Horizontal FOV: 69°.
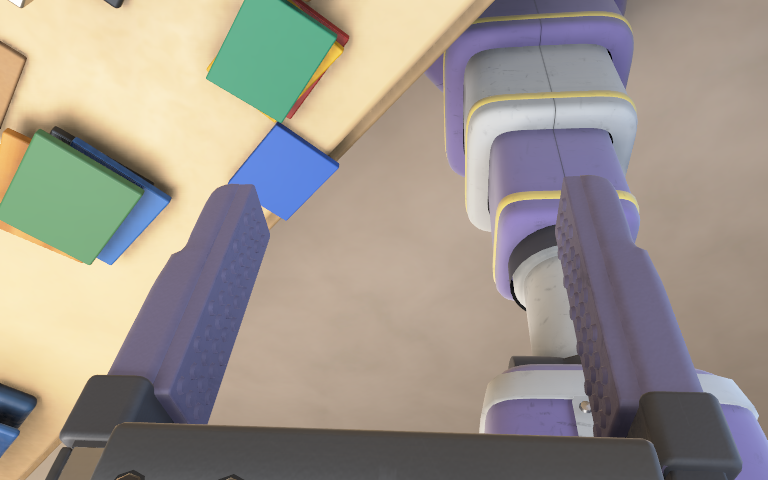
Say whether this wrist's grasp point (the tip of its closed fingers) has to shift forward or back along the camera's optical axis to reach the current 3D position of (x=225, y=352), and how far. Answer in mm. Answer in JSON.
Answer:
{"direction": "back", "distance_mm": 20}

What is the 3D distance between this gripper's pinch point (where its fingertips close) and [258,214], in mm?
35

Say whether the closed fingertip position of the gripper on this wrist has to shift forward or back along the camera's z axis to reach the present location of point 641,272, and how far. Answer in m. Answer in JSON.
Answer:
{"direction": "back", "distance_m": 0.033}

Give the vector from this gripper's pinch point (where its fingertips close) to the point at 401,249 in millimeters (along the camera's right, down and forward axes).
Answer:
(51, 38, 1646)

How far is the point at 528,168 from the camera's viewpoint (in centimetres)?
61.1

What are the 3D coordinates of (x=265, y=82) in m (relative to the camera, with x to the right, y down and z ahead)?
(-0.123, -0.163, 0.575)

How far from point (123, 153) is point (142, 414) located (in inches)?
26.95

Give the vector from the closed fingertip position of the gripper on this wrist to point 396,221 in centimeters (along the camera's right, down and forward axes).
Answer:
(3.3, -4.9, 156.4)

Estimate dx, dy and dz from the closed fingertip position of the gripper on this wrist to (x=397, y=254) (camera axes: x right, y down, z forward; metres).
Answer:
(0.039, 0.055, 1.663)

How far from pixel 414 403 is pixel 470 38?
6.389 ft

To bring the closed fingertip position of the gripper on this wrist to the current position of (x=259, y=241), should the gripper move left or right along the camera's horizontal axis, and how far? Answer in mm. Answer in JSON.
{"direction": "left", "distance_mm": 35}

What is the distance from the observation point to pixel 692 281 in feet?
5.814

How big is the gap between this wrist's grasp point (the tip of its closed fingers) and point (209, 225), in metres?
0.044

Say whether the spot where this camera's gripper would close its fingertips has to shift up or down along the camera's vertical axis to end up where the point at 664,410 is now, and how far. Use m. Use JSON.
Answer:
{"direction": "down", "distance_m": 0.031}

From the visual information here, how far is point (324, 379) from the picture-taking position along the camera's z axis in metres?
2.354

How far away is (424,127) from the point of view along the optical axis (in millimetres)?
1455

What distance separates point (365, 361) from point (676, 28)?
1567 millimetres

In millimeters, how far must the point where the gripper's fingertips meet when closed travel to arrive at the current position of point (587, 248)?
43

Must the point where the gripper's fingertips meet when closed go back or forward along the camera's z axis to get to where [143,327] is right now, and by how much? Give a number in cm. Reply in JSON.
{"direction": "back", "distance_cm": 3.2}

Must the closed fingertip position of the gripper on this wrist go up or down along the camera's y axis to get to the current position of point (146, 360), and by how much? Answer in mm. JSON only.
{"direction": "down", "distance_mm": 28}
